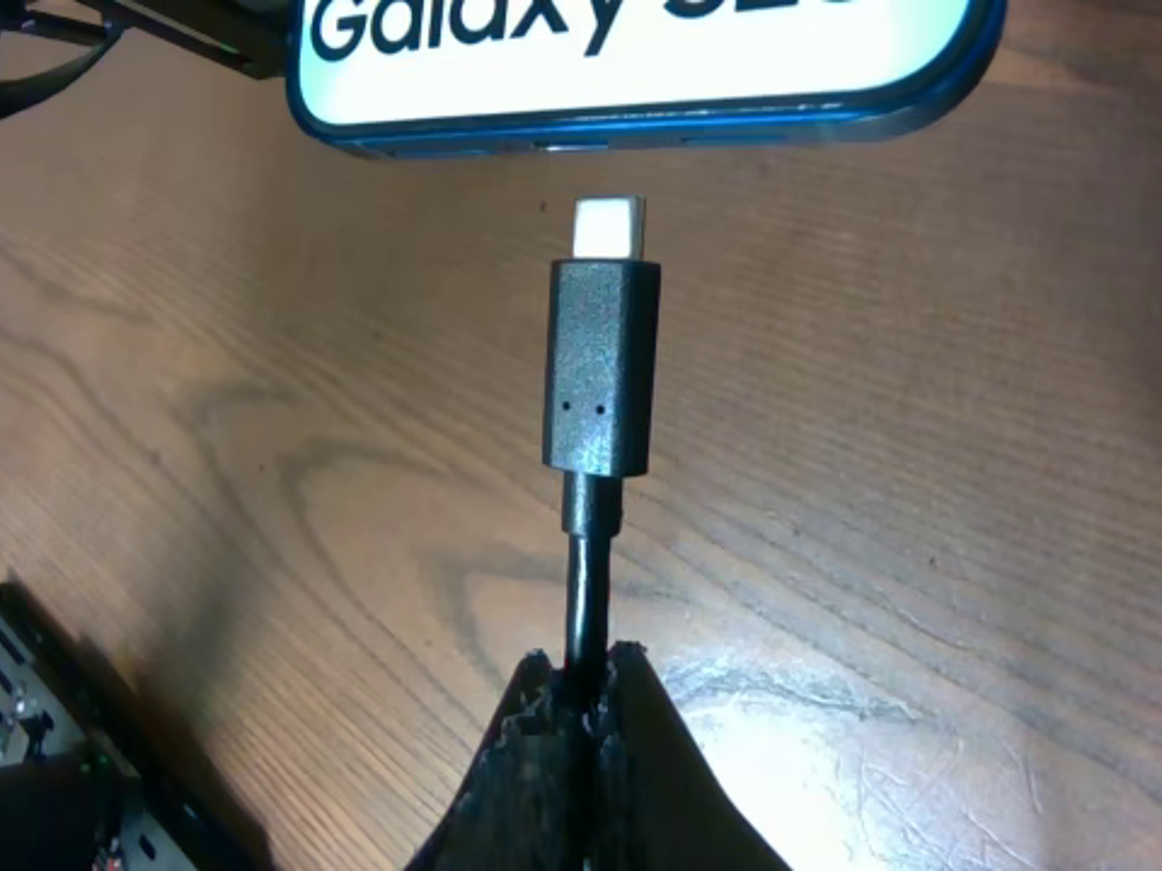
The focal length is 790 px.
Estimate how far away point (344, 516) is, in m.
0.354
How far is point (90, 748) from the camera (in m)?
0.393
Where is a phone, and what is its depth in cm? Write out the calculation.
Pixel: (427, 76)
Opposite edges: (289, 78), (979, 78)
Size in the image = 979 − 289 = 690 px
Actual size ≈ 7.1 cm
Depth = focal length × actual size / size in the image = 790 × 7.1 / 690 = 8.1 cm
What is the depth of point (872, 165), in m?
0.248
